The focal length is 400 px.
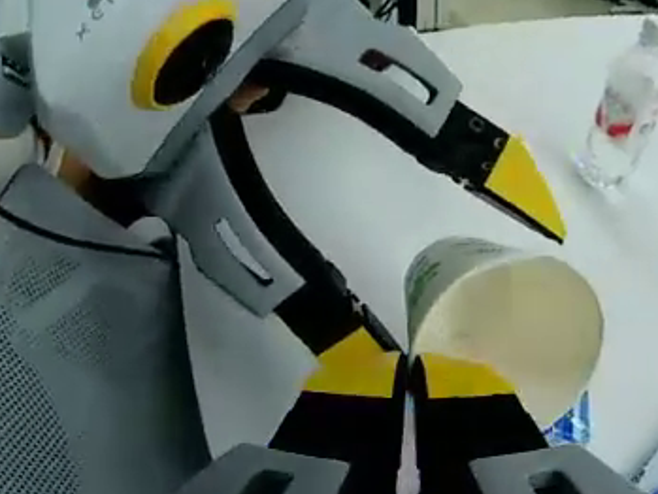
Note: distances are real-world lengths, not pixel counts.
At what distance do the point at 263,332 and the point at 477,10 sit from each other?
2609 mm

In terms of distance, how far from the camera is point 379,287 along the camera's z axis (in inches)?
11.93

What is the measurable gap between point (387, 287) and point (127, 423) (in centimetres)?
21.1

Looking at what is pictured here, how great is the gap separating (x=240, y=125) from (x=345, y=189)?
240 mm

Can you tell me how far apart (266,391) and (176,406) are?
0.231 feet

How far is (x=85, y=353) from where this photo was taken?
0.638 ft

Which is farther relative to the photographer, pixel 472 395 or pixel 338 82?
pixel 338 82

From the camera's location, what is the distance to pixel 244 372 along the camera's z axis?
27.9cm

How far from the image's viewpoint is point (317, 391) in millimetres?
92

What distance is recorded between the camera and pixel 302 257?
12.8cm

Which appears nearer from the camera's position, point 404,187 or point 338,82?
point 338,82

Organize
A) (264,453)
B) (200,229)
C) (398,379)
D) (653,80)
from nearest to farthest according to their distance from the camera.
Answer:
(264,453), (398,379), (200,229), (653,80)

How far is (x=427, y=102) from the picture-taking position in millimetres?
119

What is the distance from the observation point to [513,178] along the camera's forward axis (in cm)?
11.9

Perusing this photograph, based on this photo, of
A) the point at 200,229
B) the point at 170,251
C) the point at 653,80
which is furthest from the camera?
the point at 170,251

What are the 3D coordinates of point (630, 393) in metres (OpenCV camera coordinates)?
(0.210, 0.120, 0.217)

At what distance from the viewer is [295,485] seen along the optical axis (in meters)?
0.058

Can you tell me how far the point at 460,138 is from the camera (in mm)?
118

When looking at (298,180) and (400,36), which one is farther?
(298,180)

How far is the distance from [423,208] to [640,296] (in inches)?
8.15

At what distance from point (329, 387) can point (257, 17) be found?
88mm

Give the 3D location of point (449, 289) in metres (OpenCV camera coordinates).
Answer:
(0.035, 0.013, 0.114)

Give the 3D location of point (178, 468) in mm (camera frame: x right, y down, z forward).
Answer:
(-107, 151, 226)
